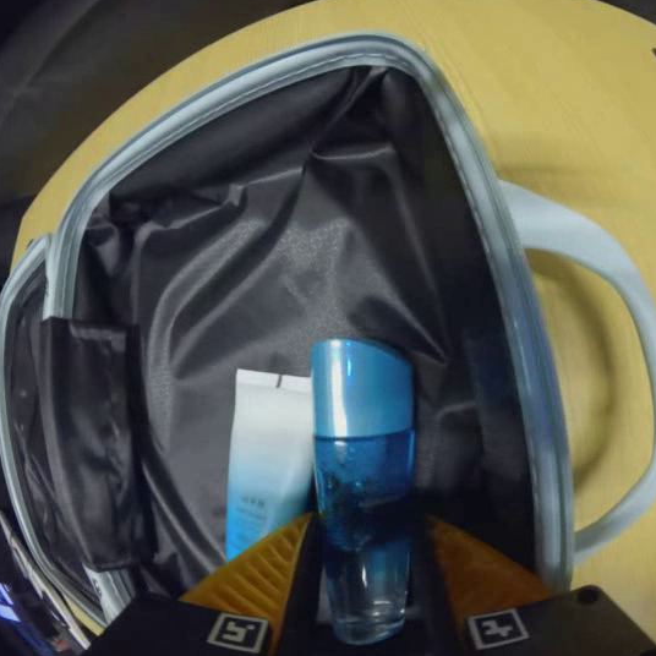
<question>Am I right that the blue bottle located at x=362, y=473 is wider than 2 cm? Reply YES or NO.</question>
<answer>YES</answer>
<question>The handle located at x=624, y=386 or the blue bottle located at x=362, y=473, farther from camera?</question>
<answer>handle</answer>
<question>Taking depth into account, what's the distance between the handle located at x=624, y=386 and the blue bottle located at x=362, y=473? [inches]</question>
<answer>7.2</answer>
